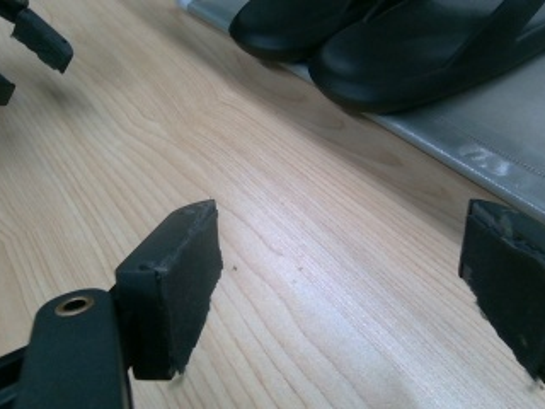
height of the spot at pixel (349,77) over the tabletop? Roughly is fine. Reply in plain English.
It's 3 cm up.
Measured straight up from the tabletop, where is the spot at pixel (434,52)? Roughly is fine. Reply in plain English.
Its height is 4 cm.
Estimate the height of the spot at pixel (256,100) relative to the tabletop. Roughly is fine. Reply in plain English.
Its height is 0 cm.
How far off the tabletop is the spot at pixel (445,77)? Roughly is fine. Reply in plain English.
It's 3 cm up.
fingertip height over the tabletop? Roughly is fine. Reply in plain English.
The tips are 8 cm up.
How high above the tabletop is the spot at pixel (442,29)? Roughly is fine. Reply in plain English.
It's 4 cm up.
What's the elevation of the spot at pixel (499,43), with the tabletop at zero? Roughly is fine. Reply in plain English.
Its height is 3 cm.
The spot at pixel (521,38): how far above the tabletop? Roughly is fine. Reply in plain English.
It's 3 cm up.
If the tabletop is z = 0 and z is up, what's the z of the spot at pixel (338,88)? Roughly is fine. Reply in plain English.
Its height is 3 cm.
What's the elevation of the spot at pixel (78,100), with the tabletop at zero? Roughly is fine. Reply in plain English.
It's 0 cm up.
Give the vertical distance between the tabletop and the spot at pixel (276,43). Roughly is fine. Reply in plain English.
Its height is 3 cm.
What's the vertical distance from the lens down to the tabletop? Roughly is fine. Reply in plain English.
It's 18 cm up.
